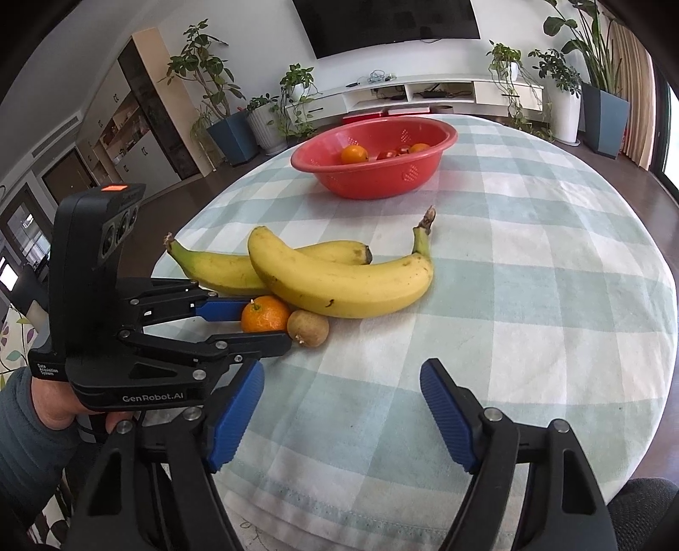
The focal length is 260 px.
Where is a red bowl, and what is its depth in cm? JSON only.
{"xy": [392, 176], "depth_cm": 22.4}
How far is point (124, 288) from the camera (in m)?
0.14
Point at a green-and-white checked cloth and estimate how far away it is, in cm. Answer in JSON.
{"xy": [548, 308], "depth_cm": 13.6}
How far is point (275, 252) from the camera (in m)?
0.16
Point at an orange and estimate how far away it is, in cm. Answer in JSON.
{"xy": [265, 313], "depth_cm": 17.1}
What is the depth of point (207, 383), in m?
0.11
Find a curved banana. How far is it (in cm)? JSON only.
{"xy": [317, 285], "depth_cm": 15.1}
